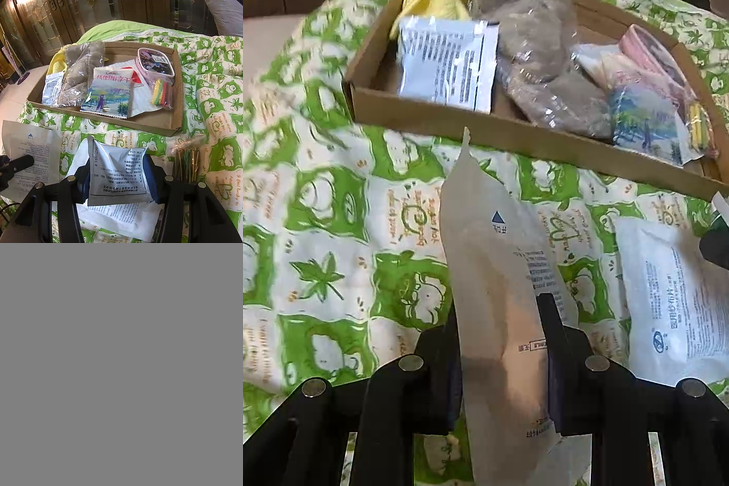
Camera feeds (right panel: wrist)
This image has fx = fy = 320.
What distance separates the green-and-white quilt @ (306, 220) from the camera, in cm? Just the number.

14.5

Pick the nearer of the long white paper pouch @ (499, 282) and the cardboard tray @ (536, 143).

long white paper pouch

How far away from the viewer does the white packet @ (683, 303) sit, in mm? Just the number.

182

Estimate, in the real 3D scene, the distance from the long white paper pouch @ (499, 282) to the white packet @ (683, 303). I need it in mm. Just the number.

153

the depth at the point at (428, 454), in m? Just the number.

0.114

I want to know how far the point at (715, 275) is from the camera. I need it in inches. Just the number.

7.8

